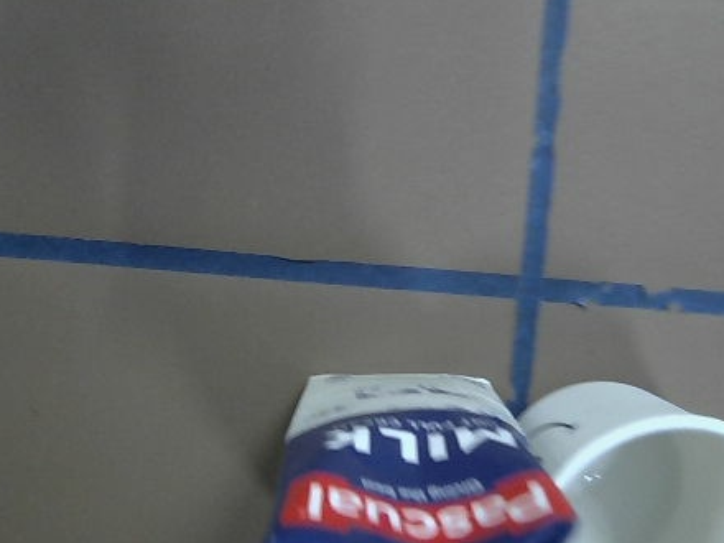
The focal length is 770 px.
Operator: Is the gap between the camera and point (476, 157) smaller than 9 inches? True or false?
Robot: false
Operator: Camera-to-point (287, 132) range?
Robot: 12.3 inches
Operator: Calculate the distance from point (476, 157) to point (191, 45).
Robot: 4.8 inches
